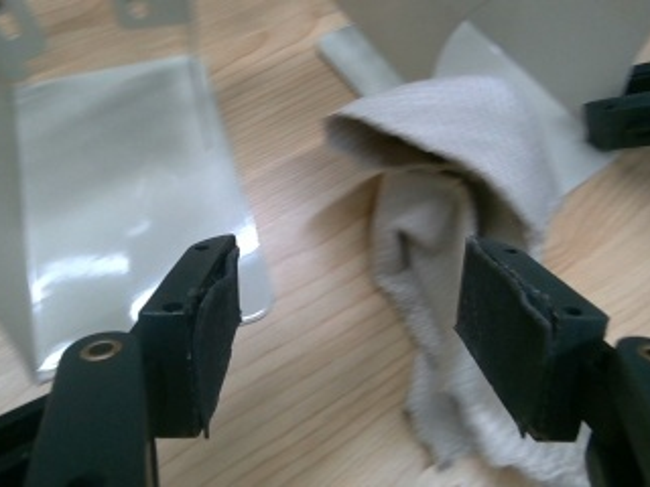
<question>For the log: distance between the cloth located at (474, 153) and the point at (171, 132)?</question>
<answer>approx. 131 millimeters</answer>
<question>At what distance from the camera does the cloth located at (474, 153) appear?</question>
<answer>approx. 130 millimeters</answer>
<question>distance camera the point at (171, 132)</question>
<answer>approx. 194 millimeters</answer>
